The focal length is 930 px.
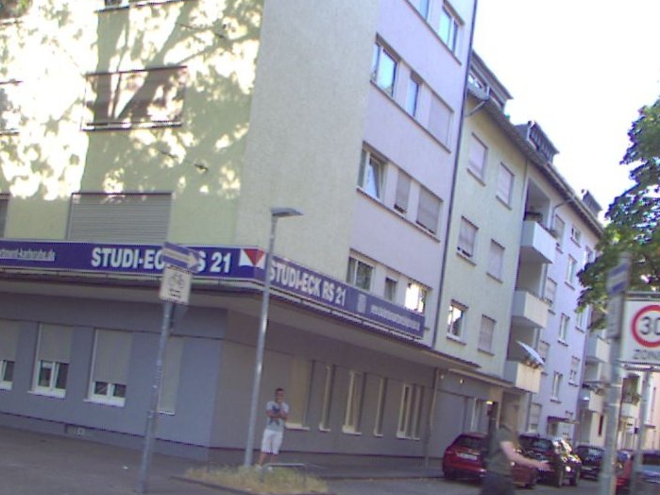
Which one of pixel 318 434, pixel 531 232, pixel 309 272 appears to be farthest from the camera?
pixel 531 232

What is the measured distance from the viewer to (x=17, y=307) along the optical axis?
71.8ft

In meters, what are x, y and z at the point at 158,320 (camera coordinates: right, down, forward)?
(-3.72, 1.51, 19.94)

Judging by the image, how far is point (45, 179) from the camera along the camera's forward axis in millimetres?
22572

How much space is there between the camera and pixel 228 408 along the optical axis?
63.8ft

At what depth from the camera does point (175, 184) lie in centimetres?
2077

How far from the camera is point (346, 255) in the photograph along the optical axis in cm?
2467

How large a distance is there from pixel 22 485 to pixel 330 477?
918 cm

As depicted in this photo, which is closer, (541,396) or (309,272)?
(309,272)

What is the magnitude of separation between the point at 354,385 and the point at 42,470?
42.0 feet

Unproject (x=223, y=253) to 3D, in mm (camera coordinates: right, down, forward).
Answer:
(-2050, 117, 17913)

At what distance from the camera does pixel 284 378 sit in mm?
21511

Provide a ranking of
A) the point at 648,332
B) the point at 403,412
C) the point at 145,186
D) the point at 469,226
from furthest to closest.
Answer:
the point at 469,226 > the point at 403,412 > the point at 145,186 > the point at 648,332

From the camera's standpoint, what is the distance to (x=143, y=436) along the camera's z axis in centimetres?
1967

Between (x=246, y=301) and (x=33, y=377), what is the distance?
6.72 metres

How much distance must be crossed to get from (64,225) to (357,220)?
7670 millimetres

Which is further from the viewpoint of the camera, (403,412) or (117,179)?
(403,412)

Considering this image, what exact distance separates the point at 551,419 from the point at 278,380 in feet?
90.9

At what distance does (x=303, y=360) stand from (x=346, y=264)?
3170 millimetres

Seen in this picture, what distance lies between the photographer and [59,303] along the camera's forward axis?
69.8 feet

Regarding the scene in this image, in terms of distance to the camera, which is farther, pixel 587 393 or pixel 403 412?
pixel 587 393

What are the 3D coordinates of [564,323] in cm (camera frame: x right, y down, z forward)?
(1136, 369, 4682)

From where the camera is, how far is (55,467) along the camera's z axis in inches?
568
